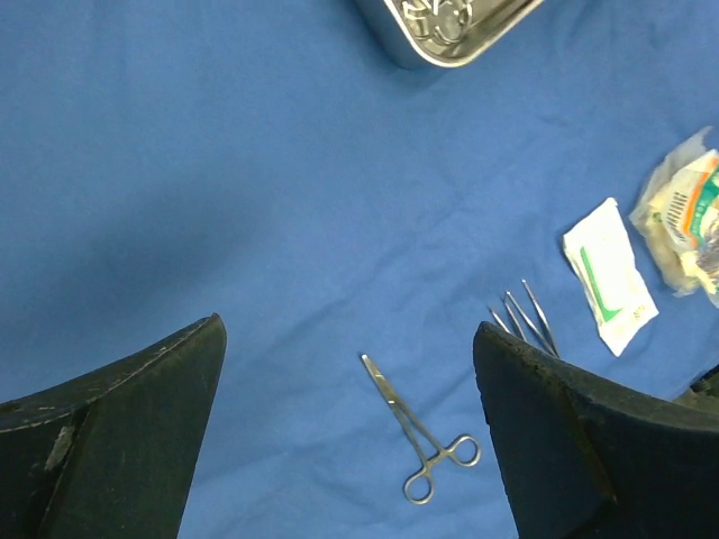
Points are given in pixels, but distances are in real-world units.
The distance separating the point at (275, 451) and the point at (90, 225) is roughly 0.180 meters.
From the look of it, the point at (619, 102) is 0.331 meters from the camera.
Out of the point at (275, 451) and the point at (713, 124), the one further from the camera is the point at (713, 124).
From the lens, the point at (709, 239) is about 0.347 meters away.
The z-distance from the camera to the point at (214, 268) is 0.258 meters.
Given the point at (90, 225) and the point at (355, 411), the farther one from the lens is the point at (355, 411).
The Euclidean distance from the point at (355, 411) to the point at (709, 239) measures 0.311 meters.
